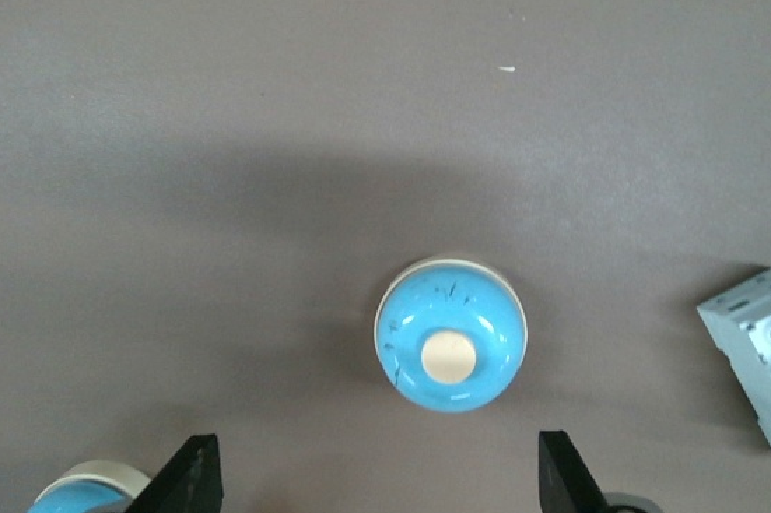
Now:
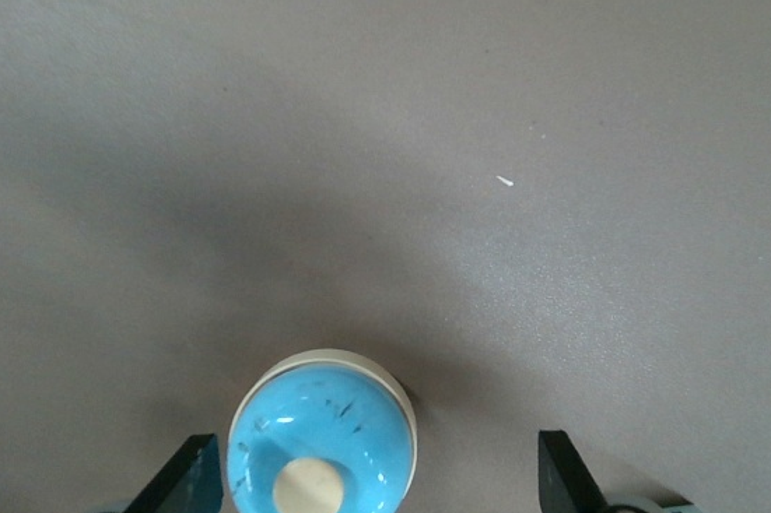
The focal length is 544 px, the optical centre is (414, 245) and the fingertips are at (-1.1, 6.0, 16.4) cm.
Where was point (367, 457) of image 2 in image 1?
[481, 319]
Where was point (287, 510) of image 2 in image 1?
[438, 375]
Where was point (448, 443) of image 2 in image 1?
[546, 295]
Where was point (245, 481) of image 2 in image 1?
[400, 369]
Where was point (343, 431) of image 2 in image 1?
[456, 306]
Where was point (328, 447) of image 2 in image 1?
[449, 320]
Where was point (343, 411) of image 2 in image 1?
[450, 292]
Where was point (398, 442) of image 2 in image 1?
[502, 302]
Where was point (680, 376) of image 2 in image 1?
[720, 167]
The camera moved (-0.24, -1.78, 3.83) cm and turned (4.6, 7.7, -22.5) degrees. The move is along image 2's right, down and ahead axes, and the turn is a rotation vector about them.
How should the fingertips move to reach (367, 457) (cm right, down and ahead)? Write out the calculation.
Match in image 1: (481, 319)
Lens distortion: small
Corrected for the turn = (481, 319) rotated by (-4.6, -7.7, 22.5) degrees = (368, 369)
Parallax in y = 369 - 457 = -88 px
Pixels from centre = 369 - 245 = 124 px
Depth = (focal length * move down - pixels from centre * move ahead) / parallax = (544 * (-1.78) - 124 * 3.83) / (-88) = (-968.32 - 474.92) / (-88) = -1443.24 / (-88) = 16.4 cm
Right of the camera = (x - centre x) * depth / focal length = (367 - 414) * 16.4 / 544 = -1.4 cm
Down from the camera = (y - centre y) * depth / focal length = (457 - 245) * 16.4 / 544 = 6.4 cm
Offset = (right, down, depth) - fingertips = (-1.4, 6.4, 16.4) - (-1.1, 6.0, 16.4) = (-0.3, 0.4, 0.0) cm
Is that point where the fingertips would close? yes
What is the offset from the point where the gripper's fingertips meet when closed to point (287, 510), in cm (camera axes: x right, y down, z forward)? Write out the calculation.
Match in image 1: (438, 375)
Lens distortion: small
Corrected for the turn = (438, 375) rotated by (-4.6, -7.7, 22.5) degrees = (304, 407)
Parallax in y = 407 - 510 = -103 px
Pixels from centre = 407 - 245 = 162 px
Depth = (focal length * move down - pixels from centre * move ahead) / parallax = (544 * (-1.78) - 162 * 3.83) / (-103) = (-968.32 - 620.46) / (-103) = -1588.78 / (-103) = 15.4 cm
Right of the camera = (x - centre x) * depth / focal length = (287 - 414) * 15.4 / 544 = -3.6 cm
Down from the camera = (y - centre y) * depth / focal length = (510 - 245) * 15.4 / 544 = 7.5 cm
Offset = (right, down, depth) - fingertips = (-3.6, 7.5, 15.4) - (-1.1, 6.0, 16.4) = (-2.5, 1.5, -1.0) cm
Is that point where the fingertips would close? maybe
